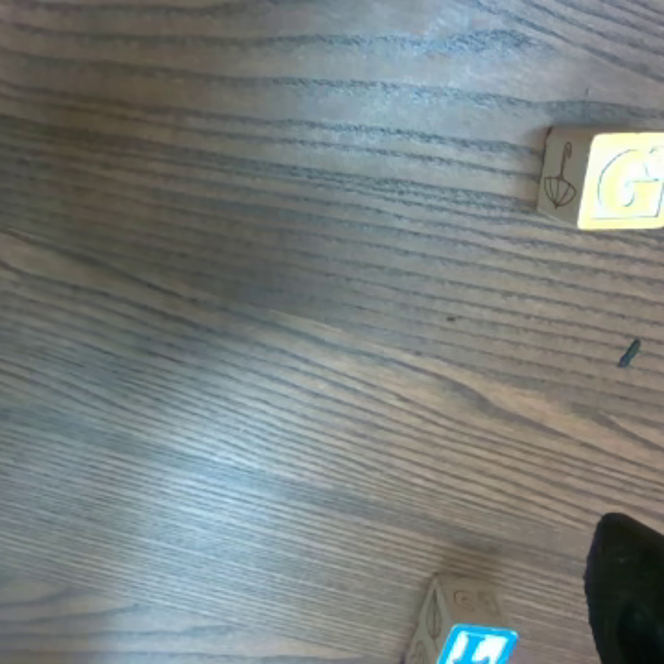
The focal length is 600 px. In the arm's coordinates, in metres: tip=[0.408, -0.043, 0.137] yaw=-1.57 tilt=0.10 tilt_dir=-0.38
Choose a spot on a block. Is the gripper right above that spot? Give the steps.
Block: at (607, 176)
Going straight down, the gripper lands at: (252, 286)
Error right in the picture ≈ 0.111 m
Error up in the picture ≈ 0.046 m
Picture right, in the arm's axes = (cos(yaw), sin(yaw)) = (cos(-1.57), sin(-1.57)) = (0.001, -1.000)
Picture up, in the arm's axes = (-sin(yaw), cos(yaw)) = (1.000, 0.001)
Move = error right · picture right + error up · picture up = 0.111 · (0.001, -1.000) + 0.046 · (1.000, 0.001) = (0.046, -0.111) m
Goal = tip + move = (0.408, -0.043) + (0.046, -0.111) = (0.454, -0.154) m
Length of the move = √(0.046² + (-0.111)²) = 0.120 m
Lined up (within 0.02 m)? 0.120 ≥ 0.02, so no
